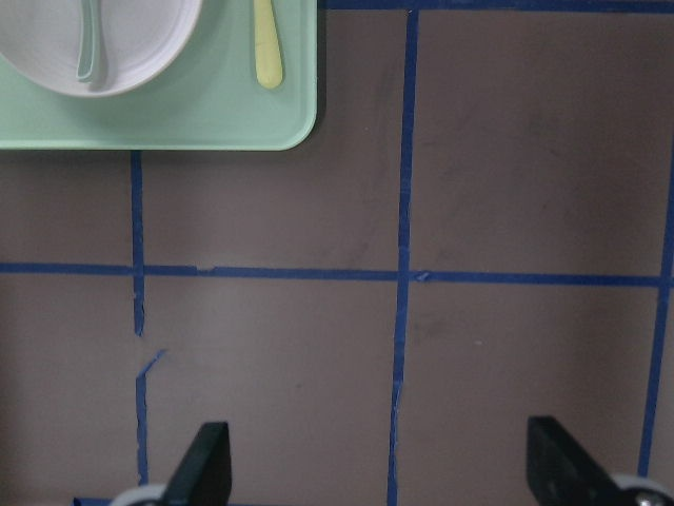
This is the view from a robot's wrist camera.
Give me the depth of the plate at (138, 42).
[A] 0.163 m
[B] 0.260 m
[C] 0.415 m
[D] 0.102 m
C
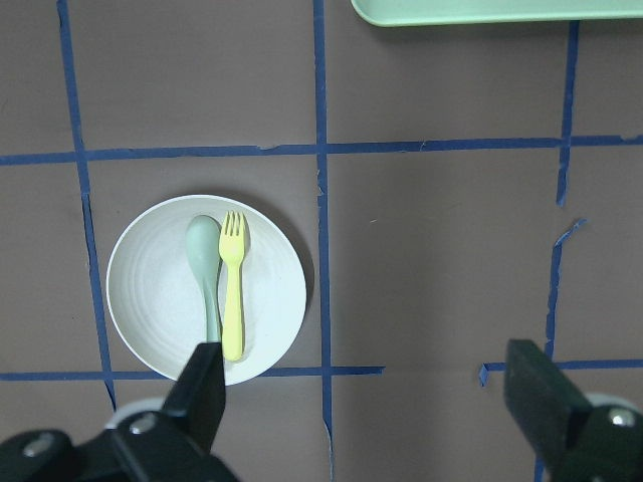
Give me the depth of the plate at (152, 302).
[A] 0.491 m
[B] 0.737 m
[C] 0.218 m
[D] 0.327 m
A
